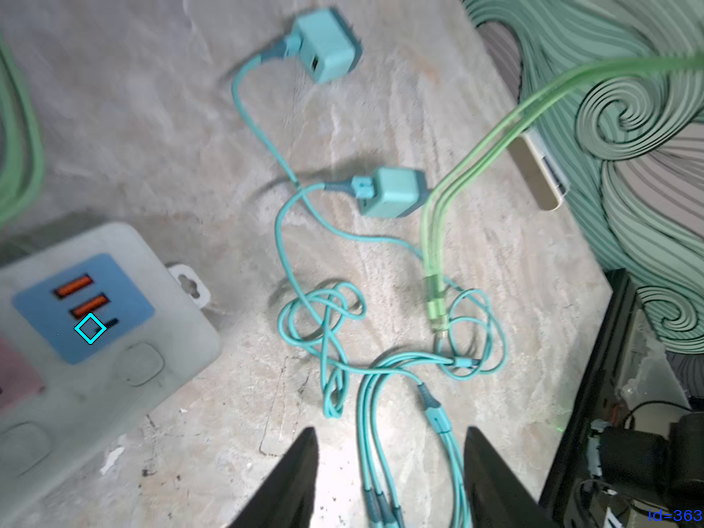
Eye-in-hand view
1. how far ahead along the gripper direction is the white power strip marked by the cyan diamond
4.4cm
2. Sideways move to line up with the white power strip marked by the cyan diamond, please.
Left: 12.8cm
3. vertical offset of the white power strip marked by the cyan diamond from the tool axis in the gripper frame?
Up: 1.0cm
